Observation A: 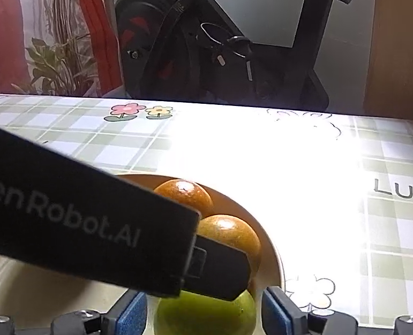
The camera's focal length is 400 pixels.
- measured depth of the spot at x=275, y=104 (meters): 1.058
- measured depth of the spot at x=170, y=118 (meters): 0.433
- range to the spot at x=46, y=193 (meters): 0.058
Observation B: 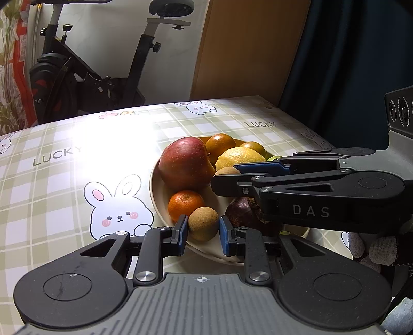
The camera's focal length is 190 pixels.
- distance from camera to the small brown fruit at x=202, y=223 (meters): 0.141
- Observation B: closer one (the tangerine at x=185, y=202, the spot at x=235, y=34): tangerine at x=185, y=202
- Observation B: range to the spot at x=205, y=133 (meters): 0.346
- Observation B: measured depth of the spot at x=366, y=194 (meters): 0.069
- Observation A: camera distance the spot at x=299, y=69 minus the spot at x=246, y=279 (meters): 0.834
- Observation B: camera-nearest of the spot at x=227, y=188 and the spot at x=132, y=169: spot at x=227, y=188
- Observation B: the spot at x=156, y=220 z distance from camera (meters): 0.197
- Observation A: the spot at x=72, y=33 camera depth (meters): 1.072
